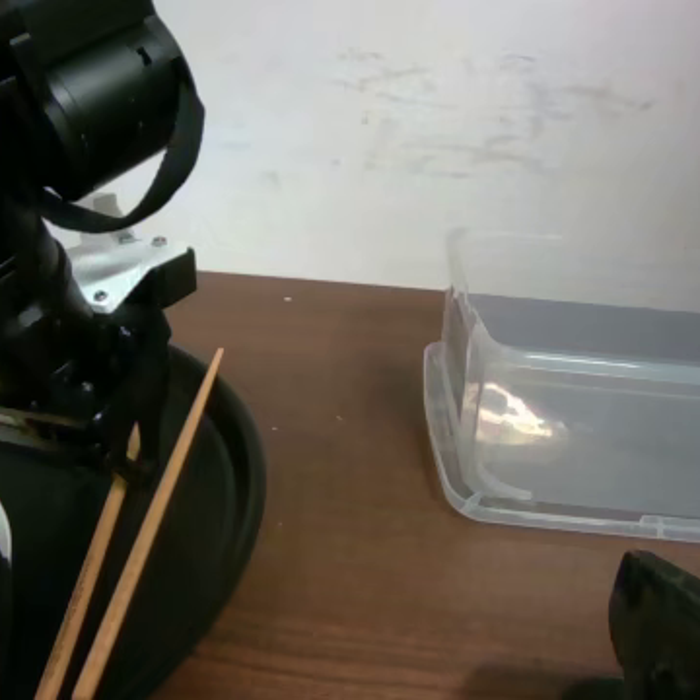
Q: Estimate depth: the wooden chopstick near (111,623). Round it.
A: 11 inches.
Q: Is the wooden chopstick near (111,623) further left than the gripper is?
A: Yes.
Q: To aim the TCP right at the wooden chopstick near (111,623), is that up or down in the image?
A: Down.
